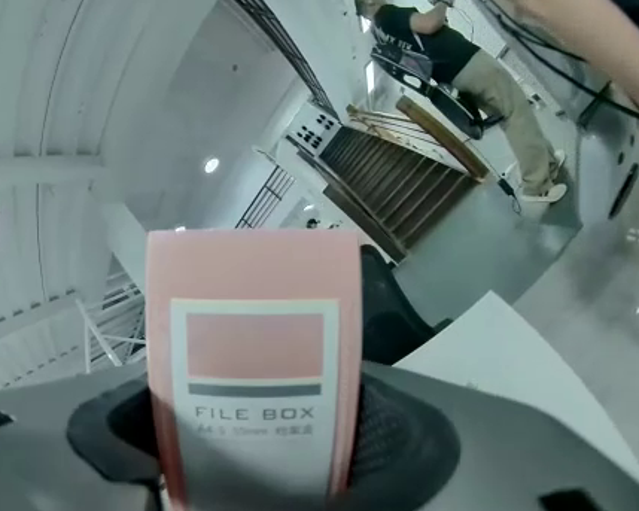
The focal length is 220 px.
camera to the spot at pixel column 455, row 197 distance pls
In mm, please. 2748 mm
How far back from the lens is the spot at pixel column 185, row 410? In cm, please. 6.2 cm
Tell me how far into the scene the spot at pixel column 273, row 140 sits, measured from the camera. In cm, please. 577.8 cm
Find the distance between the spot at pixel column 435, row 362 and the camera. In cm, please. 47.8 cm
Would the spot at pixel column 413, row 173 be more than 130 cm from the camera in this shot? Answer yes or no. yes
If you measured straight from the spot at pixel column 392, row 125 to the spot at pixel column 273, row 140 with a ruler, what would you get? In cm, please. 383.7 cm
